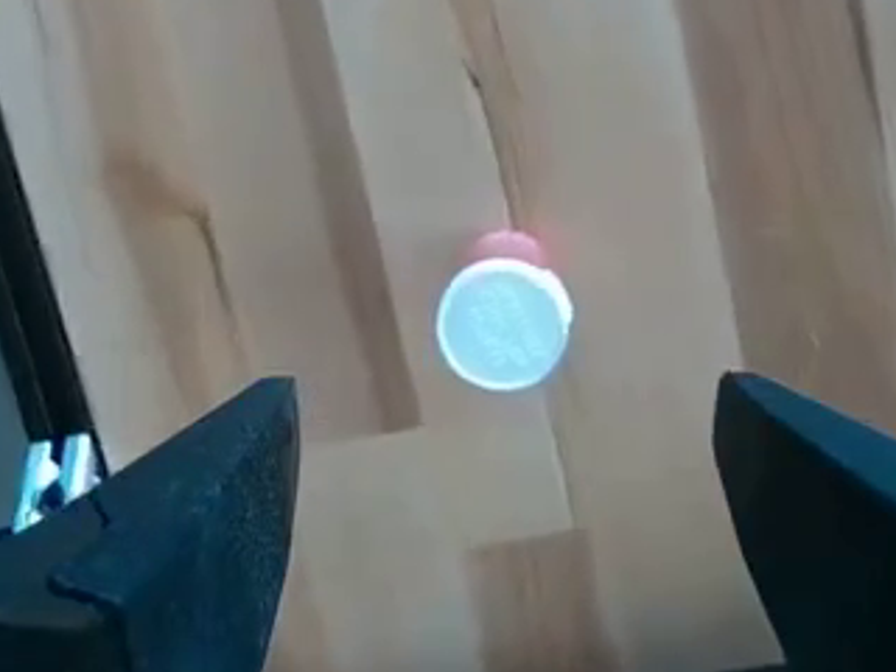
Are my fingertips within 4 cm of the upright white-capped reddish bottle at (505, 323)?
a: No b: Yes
a: No

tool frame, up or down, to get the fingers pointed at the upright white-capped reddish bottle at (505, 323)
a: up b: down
b: down

